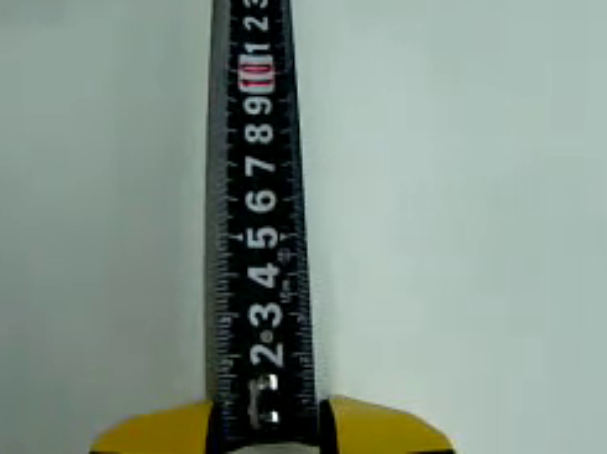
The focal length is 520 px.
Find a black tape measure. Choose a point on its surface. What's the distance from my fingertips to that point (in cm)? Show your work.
Where the fingertips would meet: pixel (293, 394), depth ≈ 12.5 cm
Black tape measure: pixel (258, 286), depth ≈ 12.5 cm
Ahead = object depth − fingertip depth = 12.5 − 12.5 = 0.0 cm
Right of the fingertips ≈ -0.9 cm
Down from the fingertips ≈ -3.0 cm
Distance = √(ahead² + right² + down²) = √(0.0² + (-0.9)² + (-3.0)²) = 3.1 cm
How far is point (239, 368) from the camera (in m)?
0.115
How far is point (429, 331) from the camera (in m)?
0.142
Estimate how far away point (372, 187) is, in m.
0.159
